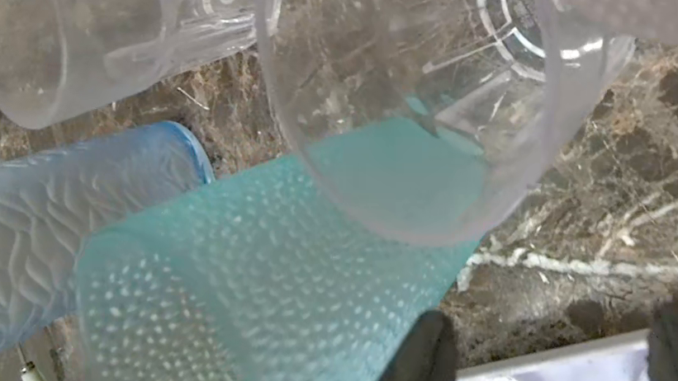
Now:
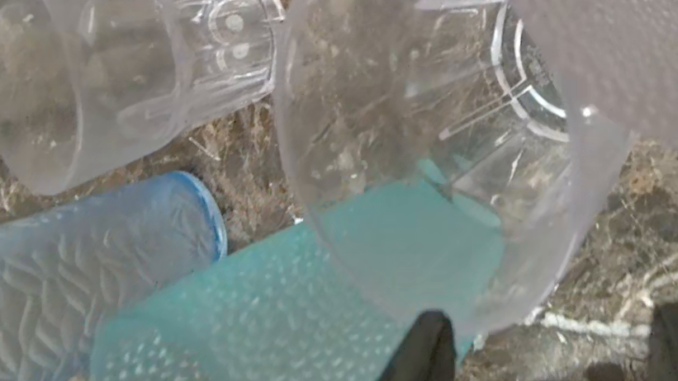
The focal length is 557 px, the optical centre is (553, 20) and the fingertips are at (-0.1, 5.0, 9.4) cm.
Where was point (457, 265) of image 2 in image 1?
[439, 188]
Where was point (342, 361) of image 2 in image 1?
[323, 278]
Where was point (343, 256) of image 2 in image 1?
[326, 182]
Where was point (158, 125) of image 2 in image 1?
[144, 68]
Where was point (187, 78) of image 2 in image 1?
[172, 20]
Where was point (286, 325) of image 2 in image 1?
[267, 241]
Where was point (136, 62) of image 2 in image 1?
[124, 7]
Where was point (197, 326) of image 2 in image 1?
[179, 238]
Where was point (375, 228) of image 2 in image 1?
[359, 157]
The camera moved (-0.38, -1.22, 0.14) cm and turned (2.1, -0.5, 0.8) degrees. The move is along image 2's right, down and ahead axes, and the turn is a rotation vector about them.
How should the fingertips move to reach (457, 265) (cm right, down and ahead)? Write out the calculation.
In image 1: (439, 188)
Lens distortion: small
With the camera's turn undone = (439, 188) rotated by (-2.1, 0.5, -0.8) degrees = (445, 212)
Shift in y = 212 - 265 = -53 px
Pixels from centre = 212 - 20 = 192 px
Depth = (focal length · move down - pixels from centre · move ahead) / shift = (557 · (-1.22) - 192 · 0.14) / (-53) = (-679.54 - 26.88) / (-53) = -706.42 / (-53) = 13.3 cm
Right of the camera ≈ -2.3 cm
Down from the camera ≈ 5.5 cm
Offset = (right, down, depth) - fingertips = (-2.3, 5.5, 13.3) - (-0.1, 5.0, 9.4) = (-2.2, 0.5, 3.9) cm
Between the fingers? no
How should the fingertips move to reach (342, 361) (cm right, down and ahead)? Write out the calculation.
In image 1: (323, 278)
Lens distortion: small
With the camera's turn undone = (323, 278) rotated by (-2.1, 0.5, -0.8) degrees = (328, 305)
Shift in y = 305 - 361 = -56 px
Pixels from centre = 305 - 20 = 285 px
Depth = (focal length · move down - pixels from centre · move ahead) / shift = (557 · (-1.22) - 285 · 0.14) / (-56) = (-679.54 - 39.9) / (-56) = -719.44 / (-56) = 12.8 cm
Right of the camera ≈ -4.9 cm
Down from the camera ≈ 7.3 cm
Offset = (right, down, depth) - fingertips = (-4.9, 7.3, 12.8) - (-0.1, 5.0, 9.4) = (-4.8, 2.3, 3.4) cm
Between the fingers? no
